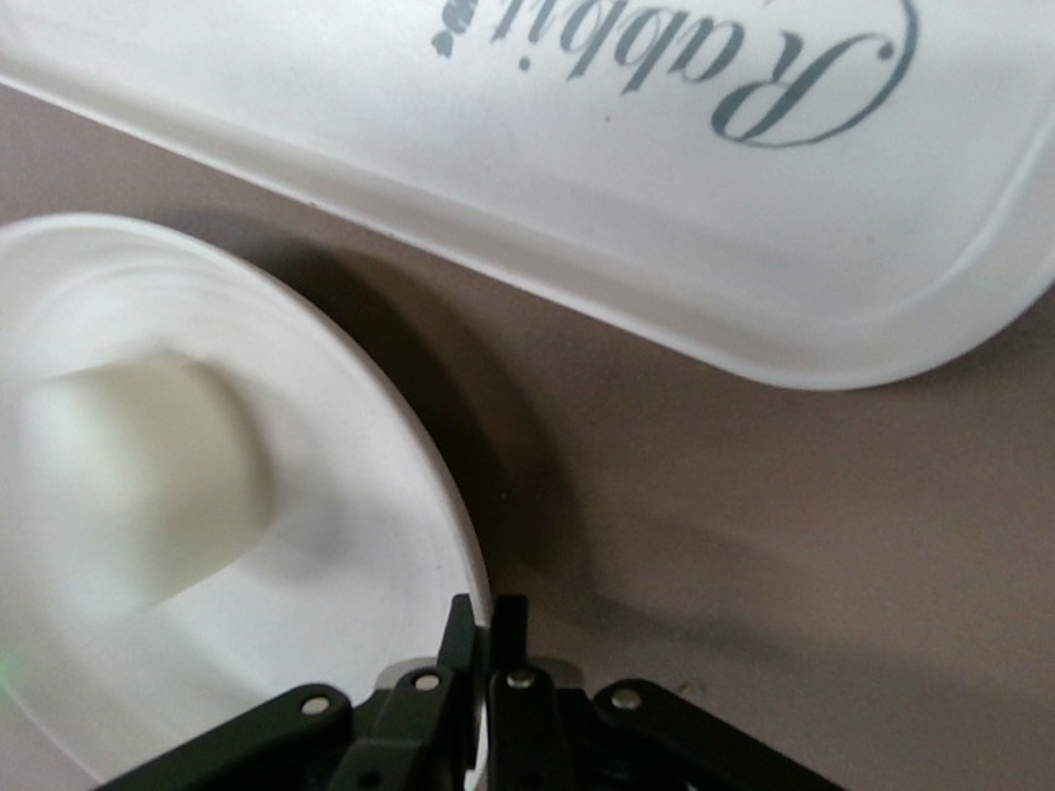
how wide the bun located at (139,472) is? 63 mm.
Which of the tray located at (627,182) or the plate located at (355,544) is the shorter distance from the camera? The tray.
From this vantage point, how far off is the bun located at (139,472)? 148 mm.
